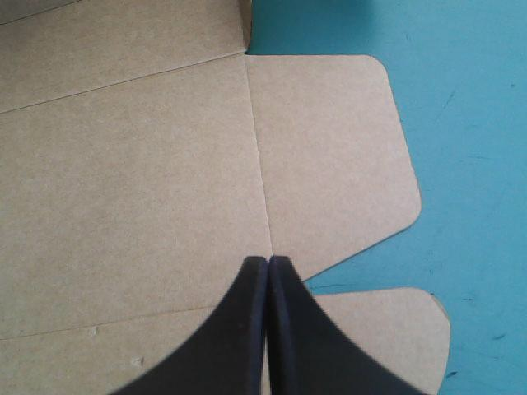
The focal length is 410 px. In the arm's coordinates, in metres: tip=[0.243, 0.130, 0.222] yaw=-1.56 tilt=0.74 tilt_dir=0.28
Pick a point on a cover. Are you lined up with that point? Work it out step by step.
Cover: at (333, 148)
Going straight down, the gripper lands at: (314, 306)
Offset right in the picture ≈ 0.016 m
Offset up in the picture ≈ 0.102 m
Picture right, in the arm's axes = (cos(yaw), sin(yaw)) = (cos(-1.56), sin(-1.56)) = (0.011, -1.000)
Picture up, in the arm's axes = (-sin(yaw), cos(yaw)) = (1.000, 0.011)
Move = offset right × picture right + offset up × picture up = 0.016 × (0.011, -1.000) + 0.102 × (1.000, 0.011) = (0.102, -0.015) m
Target = tip + move = (0.243, 0.130) + (0.102, -0.015) = (0.345, 0.115) m
Distance to move = √(0.102² + (-0.015)²) = 0.103 m
Lined up (within 0.02 m)? 0.103 ≥ 0.02, so no
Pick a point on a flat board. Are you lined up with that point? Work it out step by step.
Flat board: at (124, 164)
Going straight down, the gripper lands at: (314, 306)
Offset right in the picture ≈ -0.139 m
Offset up in the picture ≈ 0.101 m
Picture right, in the arm's axes = (cos(yaw), sin(yaw)) = (cos(-1.56), sin(-1.56)) = (0.011, -1.000)
Picture up, in the arm's axes = (-sin(yaw), cos(yaw)) = (1.000, 0.011)
Move = offset right × picture right + offset up × picture up = -0.139 × (0.011, -1.000) + 0.101 × (1.000, 0.011) = (0.099, 0.140) m
Target = tip + move = (0.243, 0.130) + (0.099, 0.140) = (0.342, 0.270) m
Distance to move = √(0.099² + 0.140²) = 0.171 m
Lined up (within 0.02 m)? 0.171 ≥ 0.02, so no
